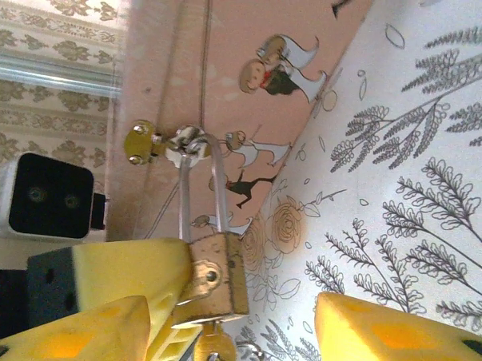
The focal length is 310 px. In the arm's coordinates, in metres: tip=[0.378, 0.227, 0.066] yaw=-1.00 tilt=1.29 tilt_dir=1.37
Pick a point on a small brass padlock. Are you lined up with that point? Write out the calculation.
Small brass padlock: pixel (220, 275)
Going straight down, the gripper lands at: (232, 310)
Error right in the picture ≈ 0.001 m
Error up in the picture ≈ 0.010 m
Picture right, in the arm's axes = (cos(yaw), sin(yaw)) = (cos(-1.00), sin(-1.00)) = (0.540, -0.841)
Picture up, in the arm's axes = (-sin(yaw), cos(yaw)) = (0.841, 0.540)
Move = error right · picture right + error up · picture up = 0.001 · (0.540, -0.841) + 0.010 · (0.841, 0.540) = (0.009, 0.005) m
Target = tip + move = (0.378, 0.227) + (0.009, 0.005) = (0.387, 0.232) m
Length of the move = √(0.009² + 0.005²) = 0.010 m
Lined up (within 0.02 m)? 0.010 < 0.02, so yes
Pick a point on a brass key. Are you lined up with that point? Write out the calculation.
Brass key: pixel (213, 351)
Going straight down, the gripper lands at: (232, 310)
Error right in the picture ≈ -0.012 m
Error up in the picture ≈ -0.013 m
Picture right, in the arm's axes = (cos(yaw), sin(yaw)) = (cos(-1.00), sin(-1.00)) = (0.540, -0.841)
Picture up, in the arm's axes = (-sin(yaw), cos(yaw)) = (0.841, 0.540)
Move = error right · picture right + error up · picture up = -0.012 · (0.540, -0.841) + (-0.013) · (0.841, 0.540) = (-0.017, 0.003) m
Target = tip + move = (0.378, 0.227) + (-0.017, 0.003) = (0.361, 0.230) m
Length of the move = √((-0.017)² + 0.003²) = 0.017 m
Lined up (within 0.02 m)? 0.017 < 0.02, so yes
